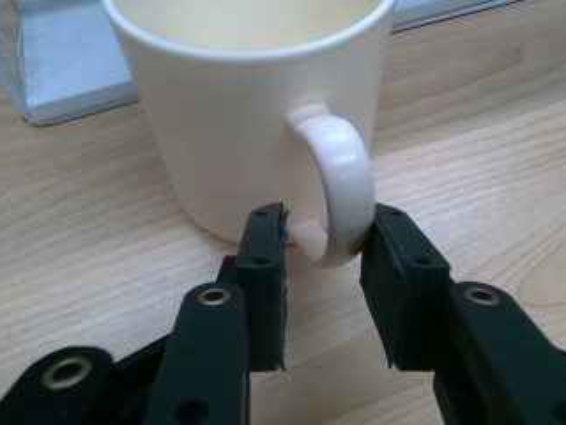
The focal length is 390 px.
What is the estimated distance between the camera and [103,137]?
19.6 centimetres

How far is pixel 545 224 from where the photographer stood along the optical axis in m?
0.16

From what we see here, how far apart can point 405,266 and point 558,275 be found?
0.12 meters

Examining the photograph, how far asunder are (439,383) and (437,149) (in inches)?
5.47

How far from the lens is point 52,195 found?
17.6 centimetres

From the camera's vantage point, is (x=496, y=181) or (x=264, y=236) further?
(x=496, y=181)

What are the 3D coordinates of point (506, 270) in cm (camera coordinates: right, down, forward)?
(9.0, 2.3, 15.3)

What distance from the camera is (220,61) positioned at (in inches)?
3.09

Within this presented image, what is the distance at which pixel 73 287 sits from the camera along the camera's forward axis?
6.02 inches

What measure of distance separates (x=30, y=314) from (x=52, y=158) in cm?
7.9

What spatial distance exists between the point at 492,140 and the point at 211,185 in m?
0.15

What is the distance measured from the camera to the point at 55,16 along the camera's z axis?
22.9 cm

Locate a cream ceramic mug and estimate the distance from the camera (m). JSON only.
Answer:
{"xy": [248, 114], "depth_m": 0.106}

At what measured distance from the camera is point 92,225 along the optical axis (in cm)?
16.8

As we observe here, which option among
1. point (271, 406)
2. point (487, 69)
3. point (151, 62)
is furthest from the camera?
point (487, 69)

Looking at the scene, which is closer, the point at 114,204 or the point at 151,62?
the point at 151,62

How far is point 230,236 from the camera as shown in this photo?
155mm

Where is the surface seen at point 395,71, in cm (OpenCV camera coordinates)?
(6.4, -8.1, 21.9)
